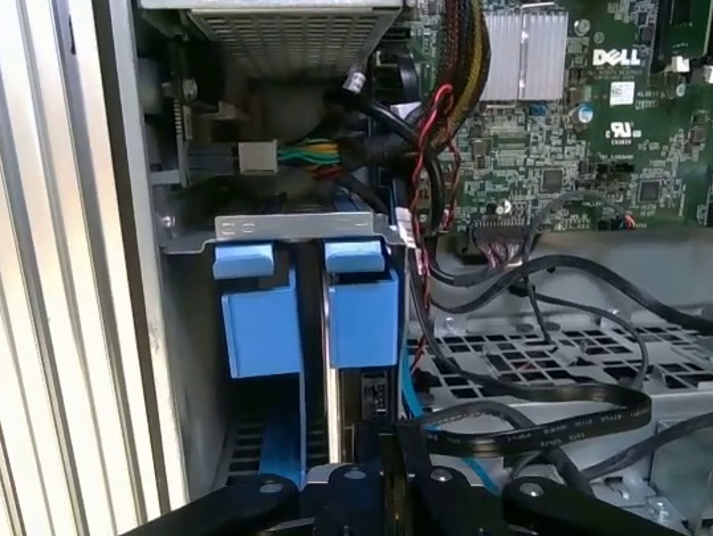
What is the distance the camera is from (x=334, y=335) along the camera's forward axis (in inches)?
6.10

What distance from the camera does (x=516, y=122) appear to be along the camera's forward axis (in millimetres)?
282

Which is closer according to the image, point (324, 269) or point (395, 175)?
point (324, 269)

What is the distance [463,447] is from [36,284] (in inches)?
10.24

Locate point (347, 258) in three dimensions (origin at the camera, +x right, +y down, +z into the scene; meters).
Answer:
(-0.002, -0.003, 0.146)

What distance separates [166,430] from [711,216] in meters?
0.32

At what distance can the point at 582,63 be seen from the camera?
27.9 cm

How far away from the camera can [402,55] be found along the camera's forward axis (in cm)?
25.7

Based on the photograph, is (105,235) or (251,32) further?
(105,235)

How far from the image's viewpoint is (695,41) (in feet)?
0.85

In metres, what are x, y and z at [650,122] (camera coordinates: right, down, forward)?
(0.161, -0.080, 0.291)

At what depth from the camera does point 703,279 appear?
0.33 metres

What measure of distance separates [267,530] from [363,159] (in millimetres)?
163

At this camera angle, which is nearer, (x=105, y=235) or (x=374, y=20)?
(x=374, y=20)

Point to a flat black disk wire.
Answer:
[546,431]

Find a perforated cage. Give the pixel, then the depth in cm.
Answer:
[557,354], 28.4 cm

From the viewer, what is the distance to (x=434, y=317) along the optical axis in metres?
0.30

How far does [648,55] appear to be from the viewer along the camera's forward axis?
0.927 feet

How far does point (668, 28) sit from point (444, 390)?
217mm
